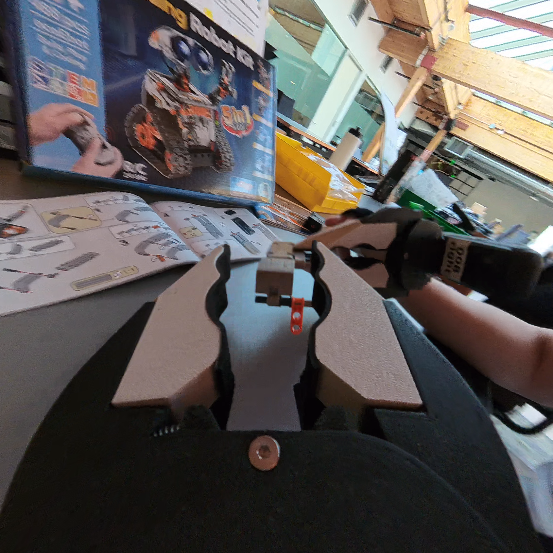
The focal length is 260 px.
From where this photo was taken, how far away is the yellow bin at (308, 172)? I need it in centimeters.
64.6cm
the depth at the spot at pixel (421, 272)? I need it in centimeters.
27.5cm
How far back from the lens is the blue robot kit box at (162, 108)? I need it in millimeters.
298mm
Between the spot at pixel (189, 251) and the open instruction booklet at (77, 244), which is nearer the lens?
the open instruction booklet at (77, 244)
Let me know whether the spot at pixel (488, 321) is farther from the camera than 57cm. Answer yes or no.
no
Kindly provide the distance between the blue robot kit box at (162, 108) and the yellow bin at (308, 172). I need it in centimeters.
41.3cm
